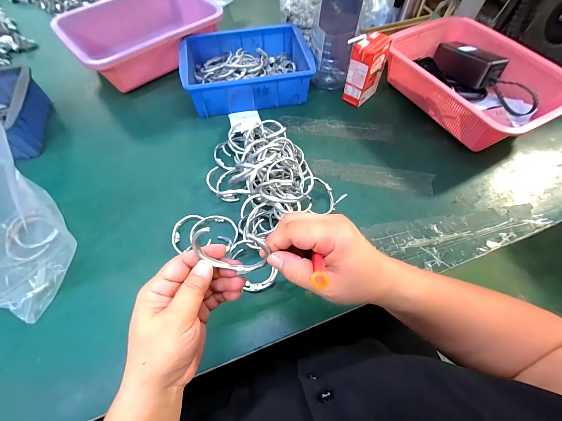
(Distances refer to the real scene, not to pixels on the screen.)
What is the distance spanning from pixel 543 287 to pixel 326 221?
4.885 feet

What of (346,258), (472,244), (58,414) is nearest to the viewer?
(346,258)

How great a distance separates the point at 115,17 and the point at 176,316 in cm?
70.5

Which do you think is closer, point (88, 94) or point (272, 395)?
point (272, 395)

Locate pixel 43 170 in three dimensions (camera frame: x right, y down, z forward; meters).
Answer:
(-0.410, -0.069, 0.440)

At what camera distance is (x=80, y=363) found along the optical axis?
0.990 feet

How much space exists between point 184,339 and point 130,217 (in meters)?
0.266

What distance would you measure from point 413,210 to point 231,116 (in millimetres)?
368

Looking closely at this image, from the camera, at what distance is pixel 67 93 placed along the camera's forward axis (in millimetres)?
536

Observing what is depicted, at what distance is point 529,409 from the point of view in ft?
0.545

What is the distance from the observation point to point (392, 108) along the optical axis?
506mm

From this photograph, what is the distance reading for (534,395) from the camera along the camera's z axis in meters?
0.178

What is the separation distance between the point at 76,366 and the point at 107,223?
0.185m

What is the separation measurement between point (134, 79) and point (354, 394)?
623mm

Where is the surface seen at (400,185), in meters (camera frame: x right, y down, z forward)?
(0.198, -0.041, 0.423)

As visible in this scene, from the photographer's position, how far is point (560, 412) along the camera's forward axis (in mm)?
161

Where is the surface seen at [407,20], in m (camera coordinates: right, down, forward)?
(0.290, -0.436, 0.586)

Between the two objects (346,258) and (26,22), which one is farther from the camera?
(26,22)

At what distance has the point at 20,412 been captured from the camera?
0.279 meters

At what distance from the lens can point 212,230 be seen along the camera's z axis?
37.7 centimetres

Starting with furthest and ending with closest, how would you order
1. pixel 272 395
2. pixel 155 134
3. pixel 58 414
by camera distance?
pixel 155 134 → pixel 58 414 → pixel 272 395

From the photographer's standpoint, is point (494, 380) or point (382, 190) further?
point (382, 190)

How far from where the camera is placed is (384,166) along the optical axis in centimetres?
44.3
